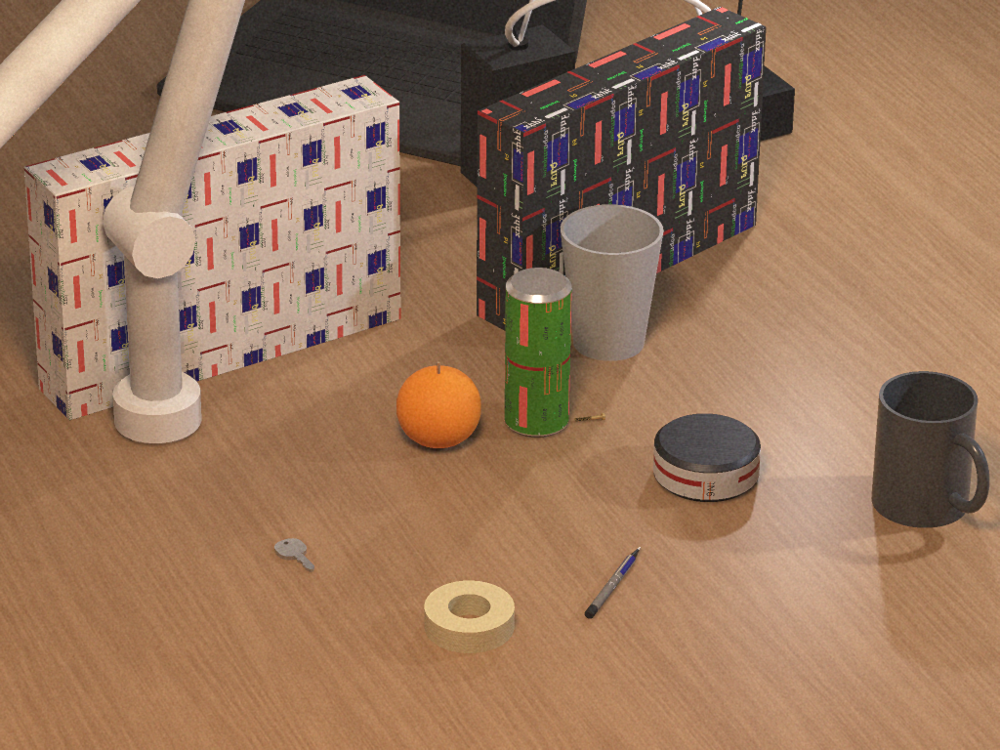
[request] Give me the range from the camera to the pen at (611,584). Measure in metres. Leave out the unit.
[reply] 2.76
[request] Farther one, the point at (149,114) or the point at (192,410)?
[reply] point at (149,114)
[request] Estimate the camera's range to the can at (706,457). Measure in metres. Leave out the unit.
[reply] 2.86
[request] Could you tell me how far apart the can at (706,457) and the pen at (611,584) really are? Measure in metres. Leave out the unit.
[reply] 0.16
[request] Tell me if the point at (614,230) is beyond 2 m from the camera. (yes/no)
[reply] Yes
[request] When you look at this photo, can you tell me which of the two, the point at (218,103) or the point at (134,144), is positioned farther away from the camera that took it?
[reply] point at (218,103)
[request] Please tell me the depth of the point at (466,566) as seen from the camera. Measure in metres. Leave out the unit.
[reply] 2.79
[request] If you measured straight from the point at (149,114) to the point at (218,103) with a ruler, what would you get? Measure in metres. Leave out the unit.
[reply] 0.07
